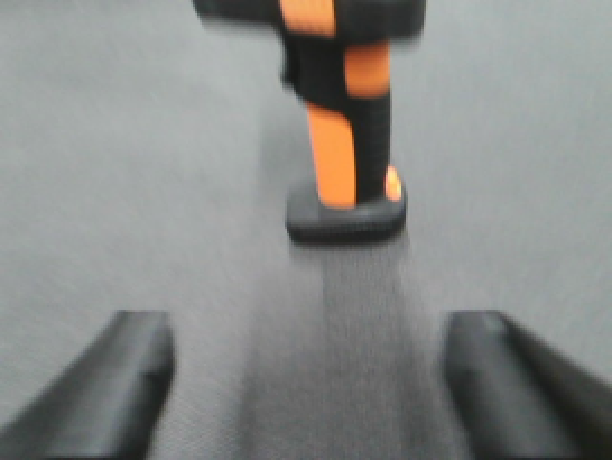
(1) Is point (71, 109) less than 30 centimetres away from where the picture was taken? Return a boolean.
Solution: False
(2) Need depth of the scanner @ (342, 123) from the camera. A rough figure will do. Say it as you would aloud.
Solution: Twenty-four centimetres
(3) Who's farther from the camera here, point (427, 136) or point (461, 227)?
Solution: Point (427, 136)
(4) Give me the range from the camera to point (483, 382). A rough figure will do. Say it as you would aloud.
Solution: Nine centimetres
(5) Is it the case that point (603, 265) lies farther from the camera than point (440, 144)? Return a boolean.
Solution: False
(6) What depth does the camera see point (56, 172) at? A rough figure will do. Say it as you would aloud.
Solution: Thirty-seven centimetres
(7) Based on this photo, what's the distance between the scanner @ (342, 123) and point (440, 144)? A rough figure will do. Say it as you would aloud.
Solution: Fourteen centimetres
